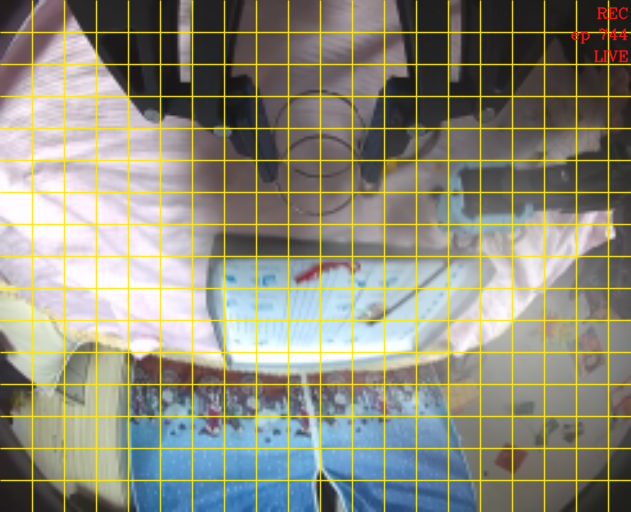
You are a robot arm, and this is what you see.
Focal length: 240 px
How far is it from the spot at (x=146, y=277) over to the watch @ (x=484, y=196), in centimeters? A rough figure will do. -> About 29 cm.
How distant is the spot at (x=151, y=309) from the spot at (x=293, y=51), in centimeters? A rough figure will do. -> About 28 cm.
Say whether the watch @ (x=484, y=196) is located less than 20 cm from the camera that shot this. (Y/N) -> Y.
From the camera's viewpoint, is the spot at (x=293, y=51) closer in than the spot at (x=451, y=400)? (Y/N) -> Y.
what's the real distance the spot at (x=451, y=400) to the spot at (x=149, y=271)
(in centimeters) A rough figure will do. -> About 169 cm.
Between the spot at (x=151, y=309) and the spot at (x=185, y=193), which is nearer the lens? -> The spot at (x=185, y=193).
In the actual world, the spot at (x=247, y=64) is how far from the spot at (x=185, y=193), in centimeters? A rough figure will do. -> About 11 cm.
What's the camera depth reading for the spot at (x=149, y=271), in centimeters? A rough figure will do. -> About 21 cm.
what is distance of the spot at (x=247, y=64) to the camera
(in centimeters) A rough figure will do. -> About 10 cm.
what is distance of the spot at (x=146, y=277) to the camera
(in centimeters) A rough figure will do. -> About 21 cm.
